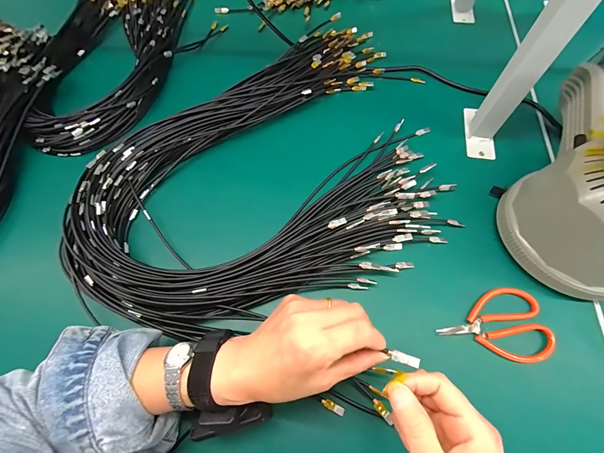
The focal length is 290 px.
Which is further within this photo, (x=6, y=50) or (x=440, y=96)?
(x=6, y=50)

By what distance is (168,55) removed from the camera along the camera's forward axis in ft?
1.74

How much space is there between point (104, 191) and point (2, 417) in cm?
25.6

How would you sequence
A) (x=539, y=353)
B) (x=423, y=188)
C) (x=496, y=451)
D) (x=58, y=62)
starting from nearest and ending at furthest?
(x=496, y=451)
(x=539, y=353)
(x=423, y=188)
(x=58, y=62)

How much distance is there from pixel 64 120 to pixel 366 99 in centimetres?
50.1

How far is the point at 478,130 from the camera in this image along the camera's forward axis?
42.0 cm

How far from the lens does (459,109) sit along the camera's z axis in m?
0.47

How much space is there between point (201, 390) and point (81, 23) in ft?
2.52

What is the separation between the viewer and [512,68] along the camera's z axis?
347 millimetres

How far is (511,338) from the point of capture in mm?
312

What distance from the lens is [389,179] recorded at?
0.40 metres

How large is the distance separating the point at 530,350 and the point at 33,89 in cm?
82.8

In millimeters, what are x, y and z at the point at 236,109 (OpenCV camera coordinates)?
(-101, -181, 442)

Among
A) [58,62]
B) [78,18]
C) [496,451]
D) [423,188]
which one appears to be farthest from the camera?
[78,18]

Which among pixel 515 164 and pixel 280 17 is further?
pixel 280 17

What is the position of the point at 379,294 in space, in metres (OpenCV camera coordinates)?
(0.093, 0.081, 0.343)

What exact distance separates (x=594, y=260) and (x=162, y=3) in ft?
2.93

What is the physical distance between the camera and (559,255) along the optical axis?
0.34 meters

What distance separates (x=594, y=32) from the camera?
577mm

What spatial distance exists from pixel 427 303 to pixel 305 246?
0.520 feet

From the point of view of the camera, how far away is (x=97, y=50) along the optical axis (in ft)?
1.95

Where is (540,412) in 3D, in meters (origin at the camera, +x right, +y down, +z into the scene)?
(0.240, 0.187, 0.291)

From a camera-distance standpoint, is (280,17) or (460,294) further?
(280,17)
